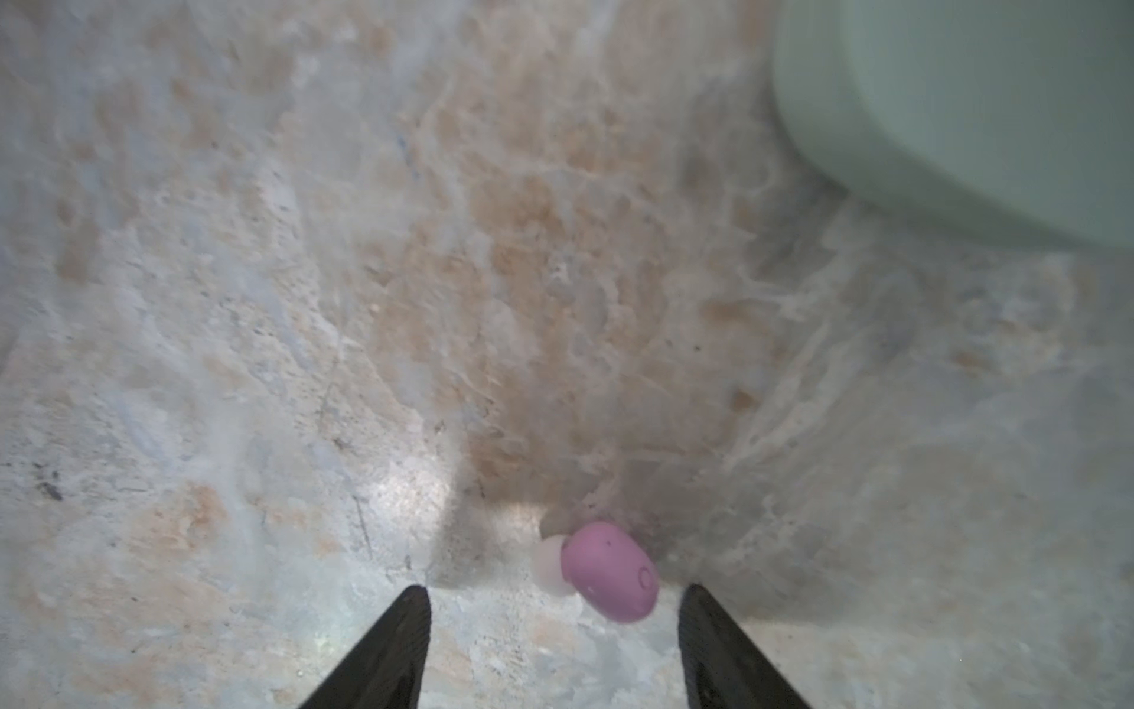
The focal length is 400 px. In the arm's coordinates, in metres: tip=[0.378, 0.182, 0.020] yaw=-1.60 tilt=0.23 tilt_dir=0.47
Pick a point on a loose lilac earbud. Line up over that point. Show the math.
Loose lilac earbud: pixel (610, 571)
Where the gripper would land: (553, 591)
Offset right in the picture ≈ 0.013 m
Offset up in the picture ≈ 0.016 m
Picture right, in the arm's axes = (cos(yaw), sin(yaw)) = (cos(-1.60), sin(-1.60)) = (-0.029, -1.000)
Picture up, in the arm's axes = (-sin(yaw), cos(yaw)) = (1.000, -0.029)
Move = offset right · picture right + offset up · picture up = 0.013 · (-0.029, -1.000) + 0.016 · (1.000, -0.029) = (0.016, -0.013) m
Goal = tip + move = (0.378, 0.182) + (0.016, -0.013) = (0.394, 0.169) m
Length of the move = √(0.016² + (-0.013)²) = 0.021 m
Lined up before the move (within 0.02 m)? 0.021 ≥ 0.02, so no
